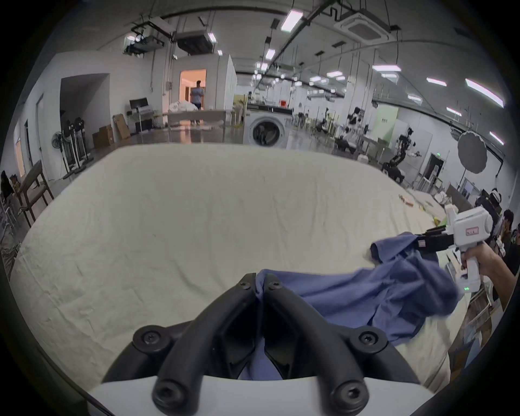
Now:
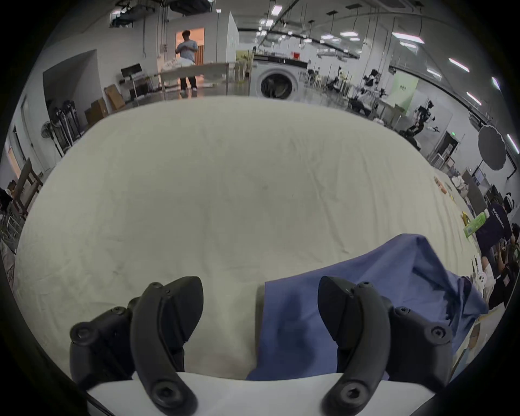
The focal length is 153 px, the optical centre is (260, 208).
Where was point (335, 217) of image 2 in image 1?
[288, 215]
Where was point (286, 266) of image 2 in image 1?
[257, 233]
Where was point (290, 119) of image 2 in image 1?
[270, 163]
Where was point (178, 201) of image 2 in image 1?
[200, 205]
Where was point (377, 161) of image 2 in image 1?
[333, 186]
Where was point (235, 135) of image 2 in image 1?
[232, 173]
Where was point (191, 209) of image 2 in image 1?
[208, 208]
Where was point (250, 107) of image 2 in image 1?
[242, 154]
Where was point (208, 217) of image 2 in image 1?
[217, 212]
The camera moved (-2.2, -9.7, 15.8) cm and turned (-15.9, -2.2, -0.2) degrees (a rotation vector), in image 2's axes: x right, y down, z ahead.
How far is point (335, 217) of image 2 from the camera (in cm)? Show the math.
Match in image 1: (288, 215)
Lens distortion: too large to triangulate
Depth by eye ≈ 19.9 cm
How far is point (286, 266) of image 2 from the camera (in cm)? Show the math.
Match in image 1: (257, 233)
Lens distortion: small
Corrected for the turn = (257, 233) rotated by (15.9, 2.2, 0.2) degrees = (263, 190)
Parallax in y = 190 - 266 = -76 px
Pixels from centre = 190 - 208 = -18 px
Depth = (focal length * move down - pixels from centre * move ahead) / parallax = (153 * (-9.7) - (-18) * 15.8) / (-76) = (-1484.1 - (-284.4)) / (-76) = -1199.7 / (-76) = 15.8 cm
